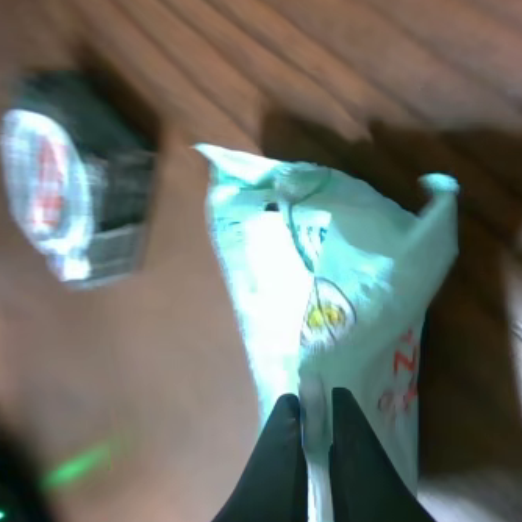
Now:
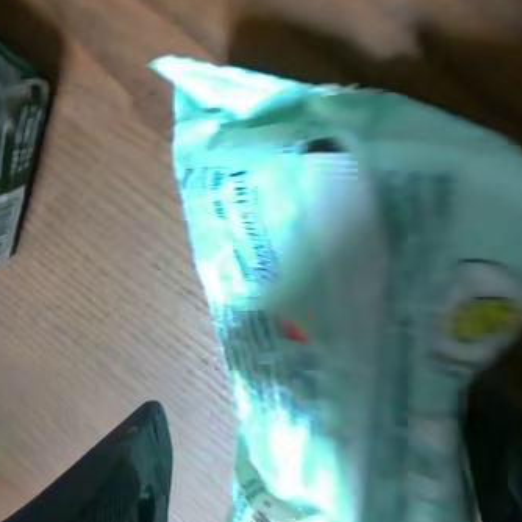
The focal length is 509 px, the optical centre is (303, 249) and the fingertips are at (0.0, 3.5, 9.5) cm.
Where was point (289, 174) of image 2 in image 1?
[256, 224]
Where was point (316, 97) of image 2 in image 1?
[279, 175]
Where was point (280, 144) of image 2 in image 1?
[257, 204]
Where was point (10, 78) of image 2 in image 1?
[132, 153]
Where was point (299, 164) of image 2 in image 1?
[260, 218]
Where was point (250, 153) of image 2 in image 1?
[244, 209]
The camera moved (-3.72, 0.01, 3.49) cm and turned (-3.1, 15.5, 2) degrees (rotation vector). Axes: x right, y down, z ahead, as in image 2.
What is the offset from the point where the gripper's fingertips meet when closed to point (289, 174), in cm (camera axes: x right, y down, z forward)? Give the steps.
Match in image 1: (256, 224)
Lens distortion: small
With the camera's turn undone = (256, 224) rotated by (3.1, -15.5, -2) degrees = (108, 198)
Shift in x = 108 - 289 = -181 px
Pixels from centre = 108 - 303 = -195 px
Depth = (focal length × move right - pixels from centre × move ahead) / shift = (509 × (-3.72) - (-195) × 3.49) / (-181) = (-1893.48 - (-680.55)) / (-181) = -1212.93 / (-181) = 6.7 cm
Right of the camera = (x - centre x) × depth / focal length = (289 - 303) × 6.7 / 509 = -0.2 cm
Down from the camera = (y - centre y) × depth / focal length = (174 - 249) × 6.7 / 509 = -1.0 cm
From the fingertips = (right, down, depth) - fingertips = (-0.2, -1.0, 6.7) - (0.0, 3.5, 9.5) = (-0.2, -4.5, -2.8) cm
Between the fingers? no
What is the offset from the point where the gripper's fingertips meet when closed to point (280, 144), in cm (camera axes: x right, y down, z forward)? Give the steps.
Match in image 1: (257, 204)
Lens distortion: small
With the camera's turn undone = (257, 204) rotated by (3.1, -15.5, -2) degrees = (108, 176)
Shift in x = 108 - 280 = -172 px
Pixels from centre = 108 - 303 = -195 px
Depth = (focal length × move right - pixels from centre × move ahead) / shift = (509 × (-3.72) - (-195) × 3.49) / (-172) = (-1893.48 - (-680.55)) / (-172) = -1212.93 / (-172) = 7.1 cm
Right of the camera = (x - centre x) × depth / focal length = (280 - 303) × 7.1 / 509 = -0.3 cm
Down from the camera = (y - centre y) × depth / focal length = (144 - 249) × 7.1 / 509 = -1.5 cm
From the fingertips = (right, down, depth) - fingertips = (-0.3, -1.5, 7.1) - (0.0, 3.5, 9.5) = (-0.3, -5.0, -2.4) cm
Between the fingers? no
